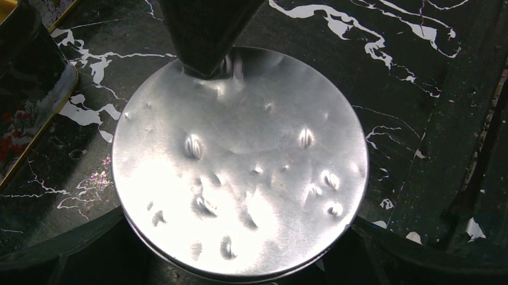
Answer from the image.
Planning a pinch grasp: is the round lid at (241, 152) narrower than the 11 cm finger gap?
yes
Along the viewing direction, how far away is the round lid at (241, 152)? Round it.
9 cm from the camera.
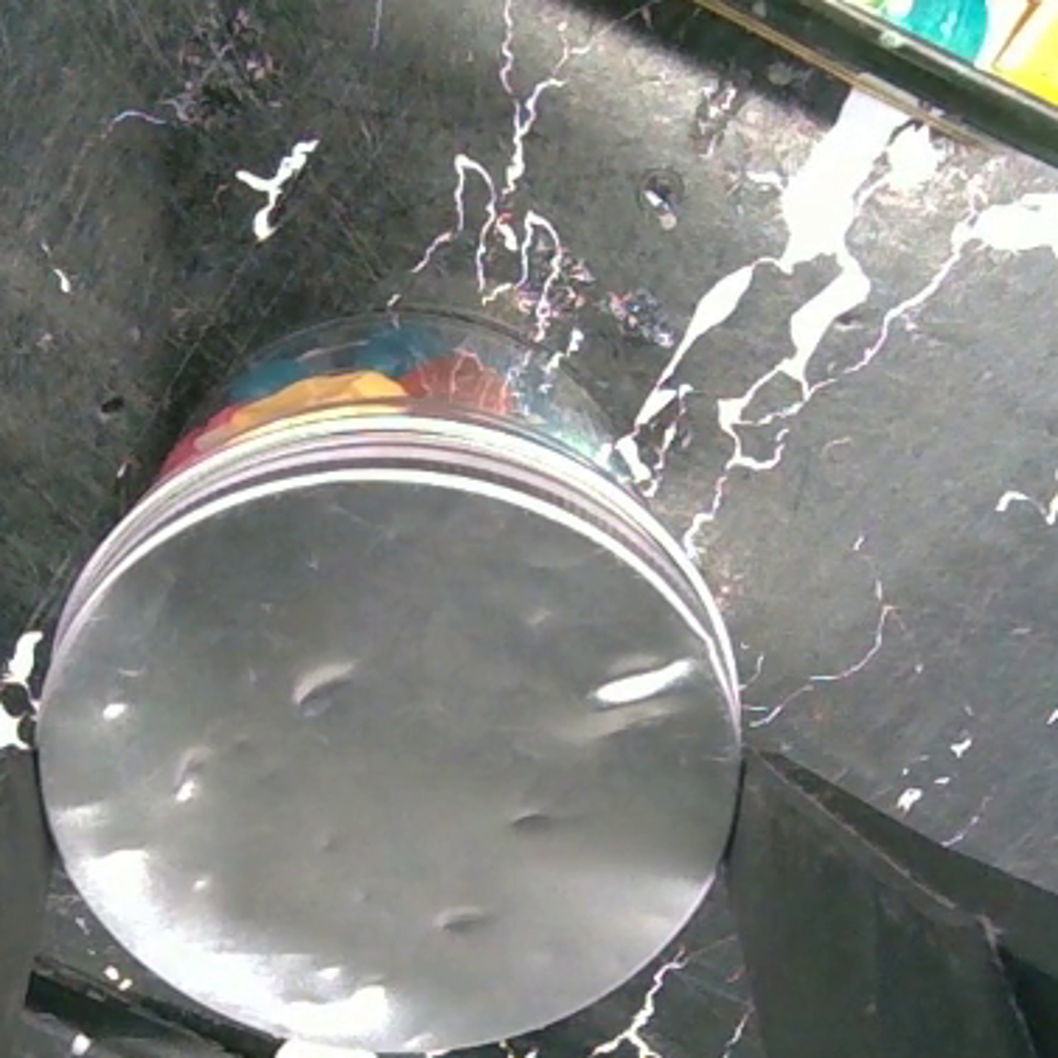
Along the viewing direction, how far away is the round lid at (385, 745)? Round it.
14 cm from the camera.
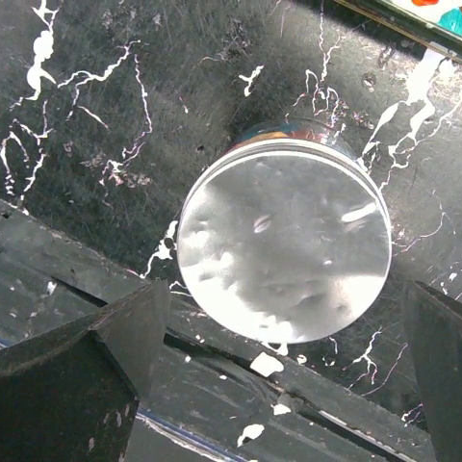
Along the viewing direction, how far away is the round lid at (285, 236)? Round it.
16 cm from the camera.
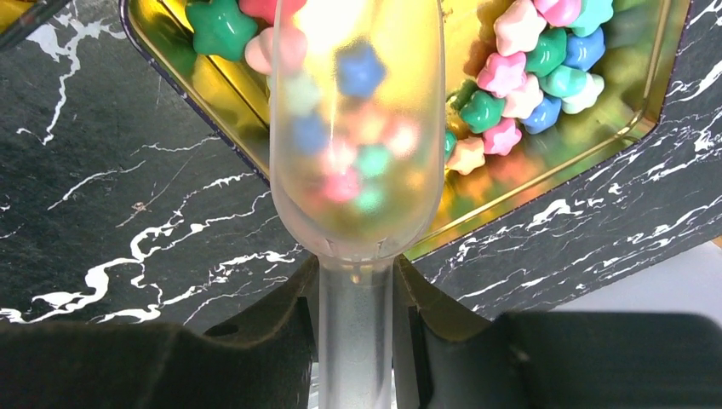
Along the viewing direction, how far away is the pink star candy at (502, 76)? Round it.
18 cm from the camera.
